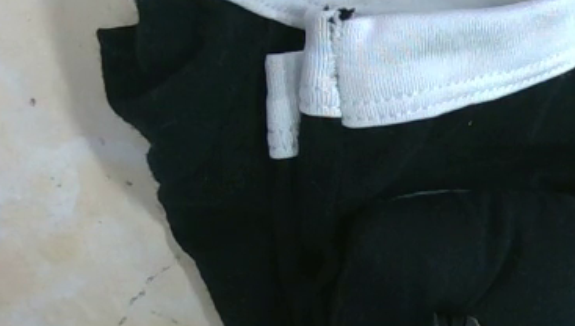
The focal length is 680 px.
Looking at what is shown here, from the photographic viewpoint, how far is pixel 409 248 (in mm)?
132

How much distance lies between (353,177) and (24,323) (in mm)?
69

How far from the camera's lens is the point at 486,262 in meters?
0.136

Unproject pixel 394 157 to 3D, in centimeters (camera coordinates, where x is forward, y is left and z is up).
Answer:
(13.3, -2.1, 0.1)

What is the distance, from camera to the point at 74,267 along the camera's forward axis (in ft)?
0.475

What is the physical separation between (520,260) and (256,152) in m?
0.059

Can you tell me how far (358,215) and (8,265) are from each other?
6.7 cm

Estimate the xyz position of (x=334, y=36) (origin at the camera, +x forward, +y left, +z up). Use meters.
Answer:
(0.122, -0.009, 0.022)

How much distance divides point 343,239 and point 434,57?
0.040 m

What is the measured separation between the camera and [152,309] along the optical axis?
148 millimetres

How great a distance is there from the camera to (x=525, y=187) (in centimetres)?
14.7

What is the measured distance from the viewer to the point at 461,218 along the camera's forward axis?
0.447ft

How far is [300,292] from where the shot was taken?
141 mm

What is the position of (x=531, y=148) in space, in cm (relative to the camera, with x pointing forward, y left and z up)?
(14.6, -5.5, 0.4)

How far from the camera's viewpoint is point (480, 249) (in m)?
0.136

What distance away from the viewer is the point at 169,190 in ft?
0.469

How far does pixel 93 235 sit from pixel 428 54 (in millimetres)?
75

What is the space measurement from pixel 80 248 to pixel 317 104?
0.057 metres
